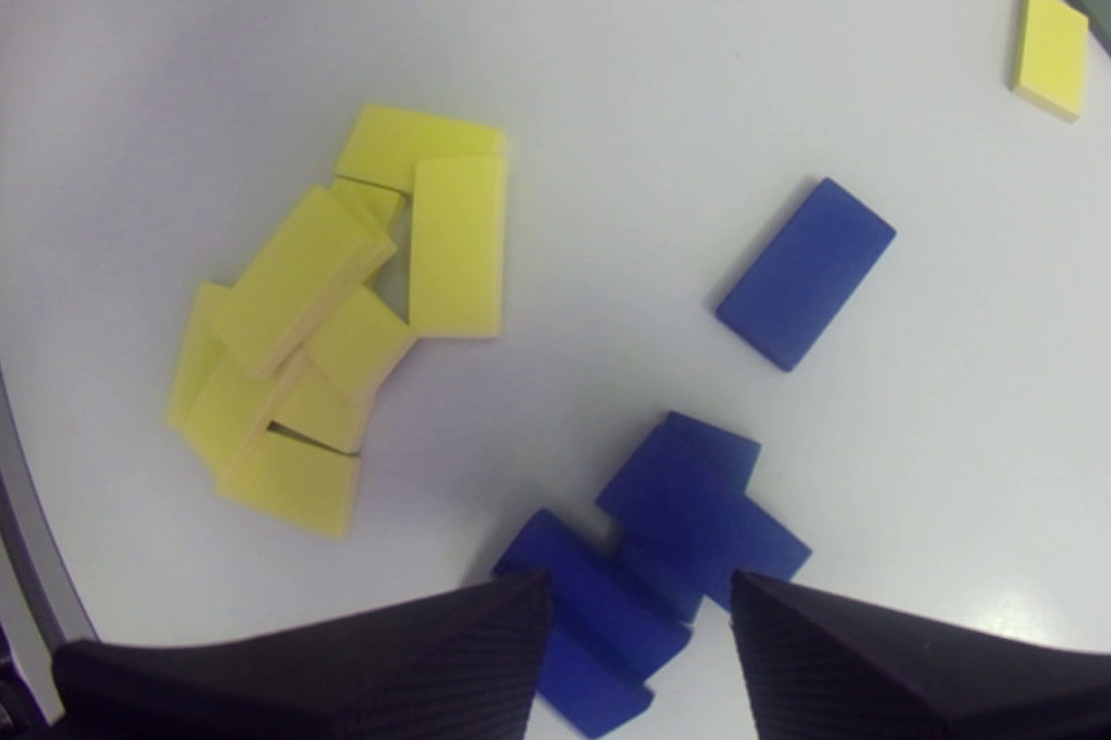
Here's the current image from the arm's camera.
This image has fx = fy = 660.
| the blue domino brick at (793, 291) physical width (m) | 0.021 |
